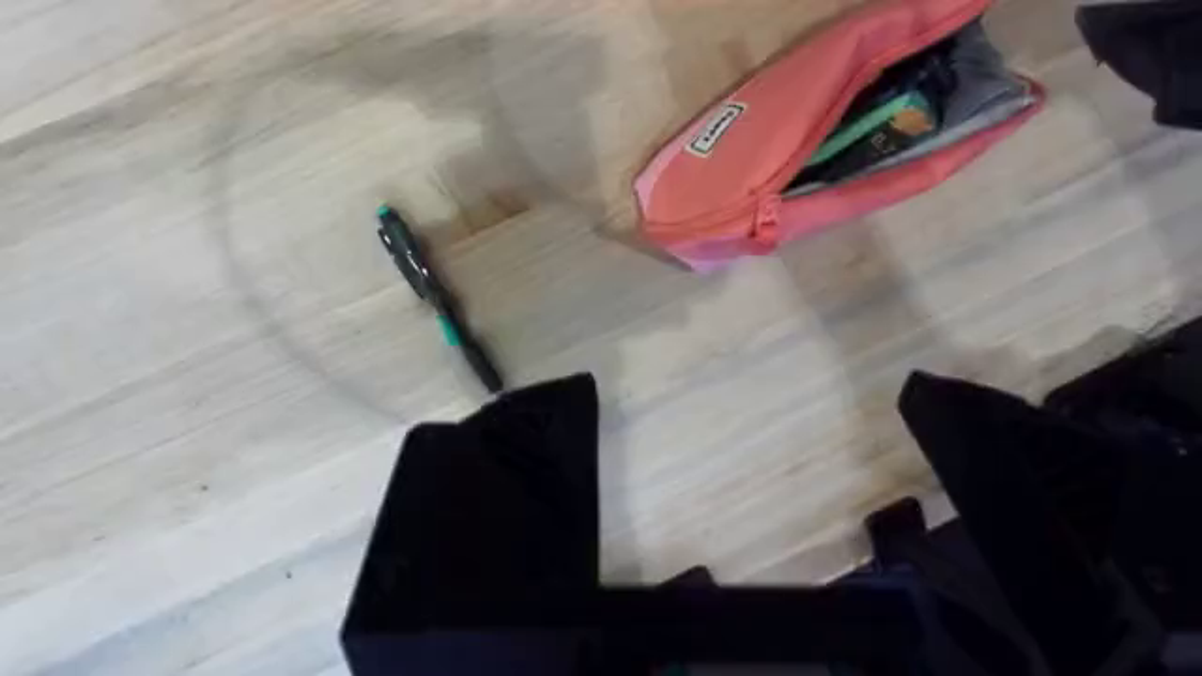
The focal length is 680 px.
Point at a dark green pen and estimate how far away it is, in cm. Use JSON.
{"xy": [399, 237], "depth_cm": 39.8}
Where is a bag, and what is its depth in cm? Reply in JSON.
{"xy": [737, 194], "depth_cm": 35.1}
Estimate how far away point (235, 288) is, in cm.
39.4
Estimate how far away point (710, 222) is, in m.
0.361
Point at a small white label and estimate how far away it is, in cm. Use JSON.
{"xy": [707, 139], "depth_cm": 38.5}
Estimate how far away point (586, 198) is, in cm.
42.2
